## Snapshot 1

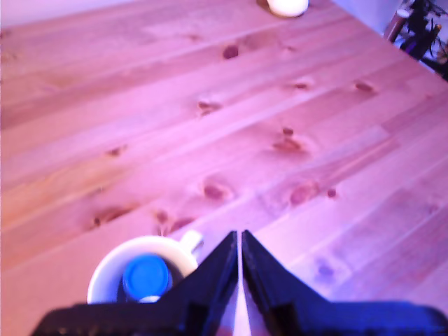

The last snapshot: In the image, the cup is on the left.
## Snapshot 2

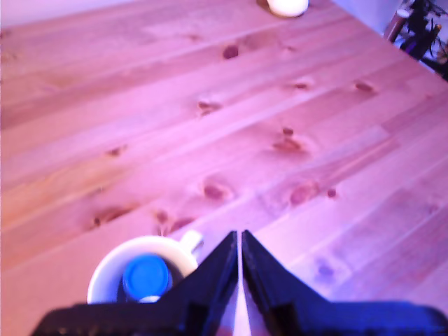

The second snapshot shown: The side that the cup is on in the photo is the left.
